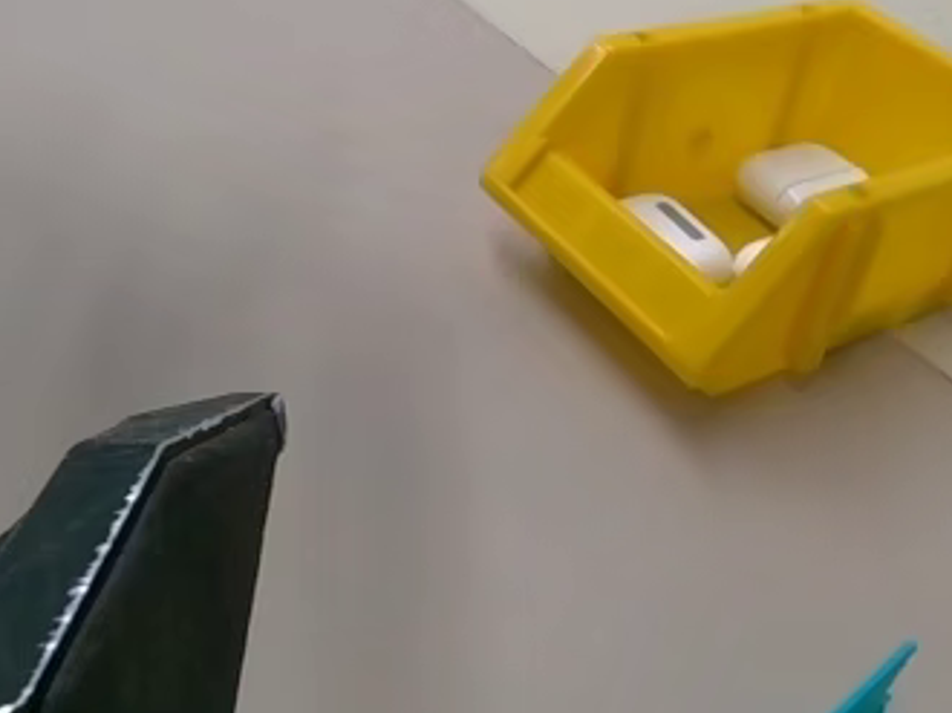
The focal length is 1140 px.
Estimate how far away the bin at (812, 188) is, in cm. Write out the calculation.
True size ≈ 14.0 cm
Endpoints: (651, 32), (936, 307)
Apparent size = √((936 - 651)² + (307 - 32)²) = 396 px
Depth = focal length × true size / apparent size = 1140 × 14.0 / 396 = 40.3 cm
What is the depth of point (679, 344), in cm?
33.7
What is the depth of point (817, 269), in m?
0.347
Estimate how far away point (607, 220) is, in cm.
35.7
